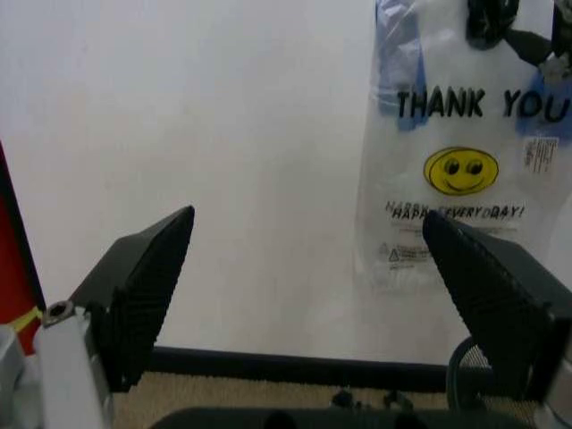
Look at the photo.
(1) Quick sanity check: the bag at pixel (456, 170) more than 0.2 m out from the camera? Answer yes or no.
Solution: Yes
